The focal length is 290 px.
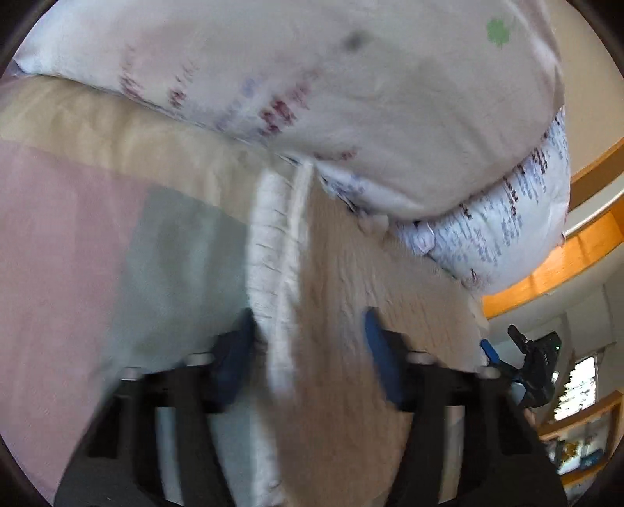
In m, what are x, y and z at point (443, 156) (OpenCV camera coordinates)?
(0.105, -0.087, 0.199)

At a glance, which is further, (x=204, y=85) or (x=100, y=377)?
(x=204, y=85)

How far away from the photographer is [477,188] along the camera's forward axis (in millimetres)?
245

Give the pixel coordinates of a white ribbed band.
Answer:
(273,254)

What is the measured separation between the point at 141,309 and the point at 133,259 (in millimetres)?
31

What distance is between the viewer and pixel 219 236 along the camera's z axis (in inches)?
7.66

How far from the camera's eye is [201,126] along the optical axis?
219 millimetres

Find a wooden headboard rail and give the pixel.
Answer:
[565, 254]

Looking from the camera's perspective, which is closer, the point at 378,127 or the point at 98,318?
the point at 98,318

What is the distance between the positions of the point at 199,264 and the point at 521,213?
39.3 centimetres

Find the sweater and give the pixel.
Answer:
[343,293]

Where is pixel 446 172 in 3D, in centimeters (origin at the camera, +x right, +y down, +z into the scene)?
(11.7, -8.0, 21.8)

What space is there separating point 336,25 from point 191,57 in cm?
8.9

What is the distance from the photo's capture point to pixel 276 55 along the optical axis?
12.7 centimetres

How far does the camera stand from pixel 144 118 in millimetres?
185

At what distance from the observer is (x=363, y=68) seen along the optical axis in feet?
0.44

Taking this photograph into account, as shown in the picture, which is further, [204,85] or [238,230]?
[238,230]

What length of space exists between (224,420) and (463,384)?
0.13 meters

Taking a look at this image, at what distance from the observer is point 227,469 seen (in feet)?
0.42

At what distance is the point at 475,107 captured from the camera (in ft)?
0.49
